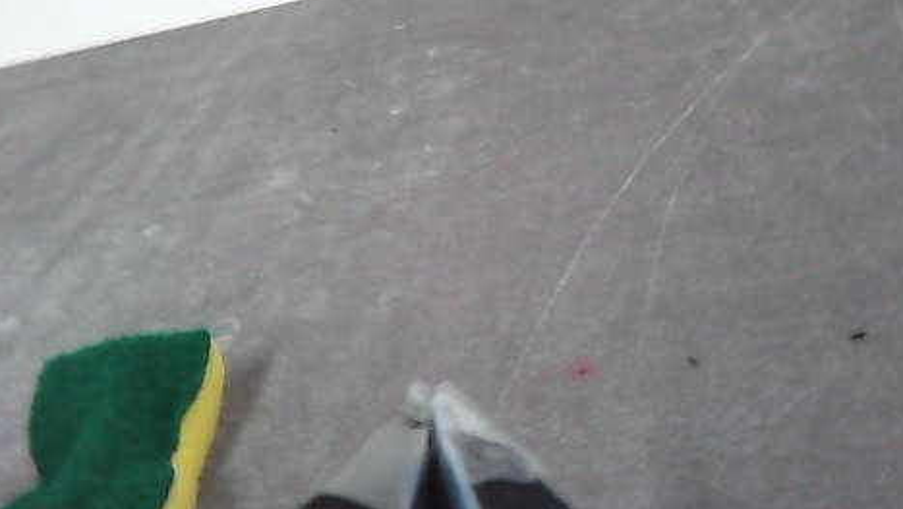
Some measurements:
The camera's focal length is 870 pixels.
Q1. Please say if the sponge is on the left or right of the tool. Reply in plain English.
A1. That's left.

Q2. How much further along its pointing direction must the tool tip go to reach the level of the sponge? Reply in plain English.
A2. Close to 0.144 m.

